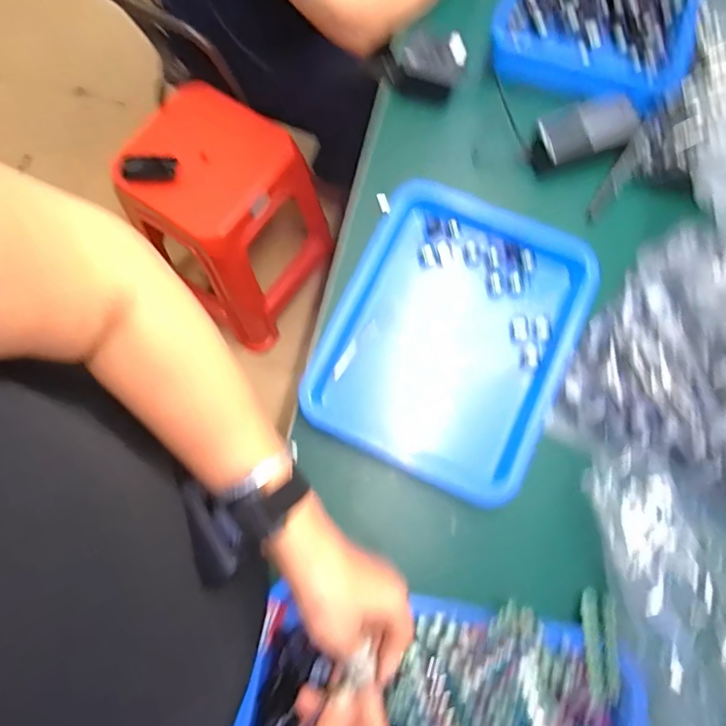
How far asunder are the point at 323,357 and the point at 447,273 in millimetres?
196

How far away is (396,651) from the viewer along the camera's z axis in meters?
0.379

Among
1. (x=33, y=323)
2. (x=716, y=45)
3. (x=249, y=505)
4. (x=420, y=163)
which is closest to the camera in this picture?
(x=33, y=323)

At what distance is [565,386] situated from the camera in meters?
0.580

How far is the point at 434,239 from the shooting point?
651 millimetres

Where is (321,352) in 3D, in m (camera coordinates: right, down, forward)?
(-0.048, -0.011, 0.582)

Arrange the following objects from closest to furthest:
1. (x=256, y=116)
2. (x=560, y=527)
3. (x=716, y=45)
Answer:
(x=560, y=527) → (x=716, y=45) → (x=256, y=116)

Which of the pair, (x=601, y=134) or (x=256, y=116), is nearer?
(x=601, y=134)

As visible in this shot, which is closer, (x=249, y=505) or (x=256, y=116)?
(x=249, y=505)

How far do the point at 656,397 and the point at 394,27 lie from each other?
0.635m

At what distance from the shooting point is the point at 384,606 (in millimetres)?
347

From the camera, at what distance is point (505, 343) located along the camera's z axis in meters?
0.622

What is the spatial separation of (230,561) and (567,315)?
470mm

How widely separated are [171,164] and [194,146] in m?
0.056

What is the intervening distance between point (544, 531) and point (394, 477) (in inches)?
6.95

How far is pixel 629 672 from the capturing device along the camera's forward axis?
0.493 metres

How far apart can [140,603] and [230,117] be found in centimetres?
94.9

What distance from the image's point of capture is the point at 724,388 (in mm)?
512

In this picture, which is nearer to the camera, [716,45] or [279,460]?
[279,460]

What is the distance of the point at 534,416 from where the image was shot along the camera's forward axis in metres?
0.578

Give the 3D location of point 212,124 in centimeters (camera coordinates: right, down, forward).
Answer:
(-29.9, -47.1, 100.4)

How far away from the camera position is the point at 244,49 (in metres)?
1.032

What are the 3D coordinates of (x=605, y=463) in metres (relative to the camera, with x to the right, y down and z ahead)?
(0.241, 0.101, 0.515)
